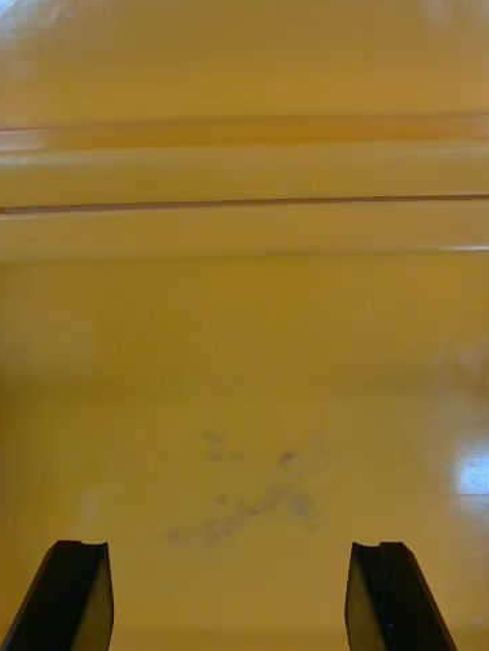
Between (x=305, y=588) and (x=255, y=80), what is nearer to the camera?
(x=255, y=80)

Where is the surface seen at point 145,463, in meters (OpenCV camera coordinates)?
(-0.047, 0.066, 0.257)

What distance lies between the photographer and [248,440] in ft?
0.824

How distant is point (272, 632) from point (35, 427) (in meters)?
0.172

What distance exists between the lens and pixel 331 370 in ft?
0.776

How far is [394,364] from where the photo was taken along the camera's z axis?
23.5 cm

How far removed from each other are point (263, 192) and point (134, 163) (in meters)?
0.036

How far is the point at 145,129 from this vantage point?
0.638 feet

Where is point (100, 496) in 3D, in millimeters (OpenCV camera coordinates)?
(-71, 84, 265)

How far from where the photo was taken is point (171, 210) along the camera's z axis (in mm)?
147

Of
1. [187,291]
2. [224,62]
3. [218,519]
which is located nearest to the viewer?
[224,62]

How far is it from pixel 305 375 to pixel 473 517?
116 millimetres

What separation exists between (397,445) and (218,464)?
0.084 m

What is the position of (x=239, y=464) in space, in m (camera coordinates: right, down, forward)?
(-0.003, 0.066, 0.257)

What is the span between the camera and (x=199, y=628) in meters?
0.299

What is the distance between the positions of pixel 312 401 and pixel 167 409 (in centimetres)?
6.6

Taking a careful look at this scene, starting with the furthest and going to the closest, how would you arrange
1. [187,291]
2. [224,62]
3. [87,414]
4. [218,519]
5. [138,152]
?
[218,519], [87,414], [187,291], [224,62], [138,152]

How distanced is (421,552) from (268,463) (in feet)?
0.312

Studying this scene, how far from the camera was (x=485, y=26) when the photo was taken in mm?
183

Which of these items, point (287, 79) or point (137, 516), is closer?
point (287, 79)

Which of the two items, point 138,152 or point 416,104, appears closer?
point 138,152

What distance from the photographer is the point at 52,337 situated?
23.2 cm

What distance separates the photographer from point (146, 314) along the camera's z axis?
22.7cm
